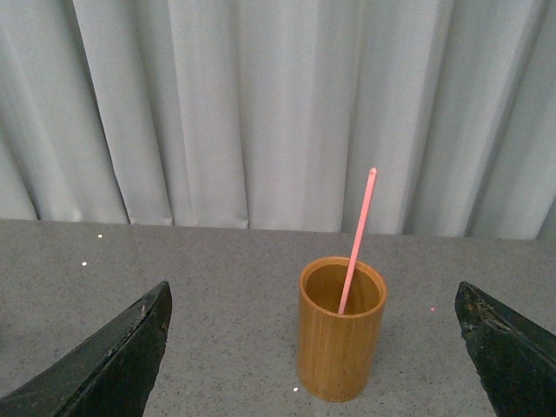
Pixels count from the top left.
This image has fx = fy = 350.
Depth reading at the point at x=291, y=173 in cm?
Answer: It's roughly 58.1 centimetres from the lens.
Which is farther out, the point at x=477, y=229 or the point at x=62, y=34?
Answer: That's the point at x=477, y=229.
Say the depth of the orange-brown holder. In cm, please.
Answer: Somewhere near 30.9 centimetres.
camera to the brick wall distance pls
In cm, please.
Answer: The camera can't see the brick wall from here.
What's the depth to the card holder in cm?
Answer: I'd need a view that shows the card holder, and this one doesn't.
